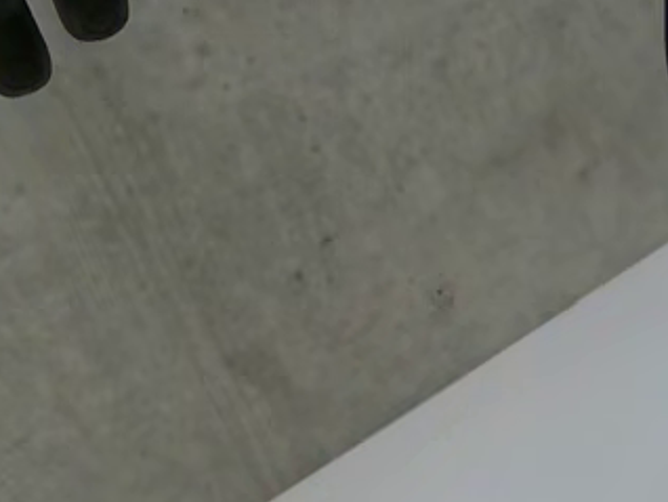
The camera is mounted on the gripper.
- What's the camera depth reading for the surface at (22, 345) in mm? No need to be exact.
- 608 mm
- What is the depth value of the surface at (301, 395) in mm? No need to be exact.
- 689 mm
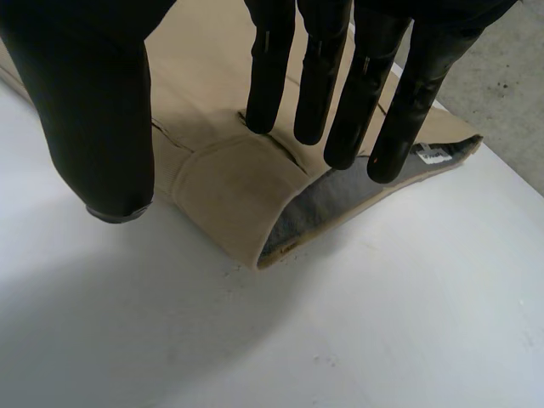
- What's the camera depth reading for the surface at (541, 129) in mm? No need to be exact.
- 497 mm
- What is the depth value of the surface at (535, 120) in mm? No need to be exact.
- 499 mm
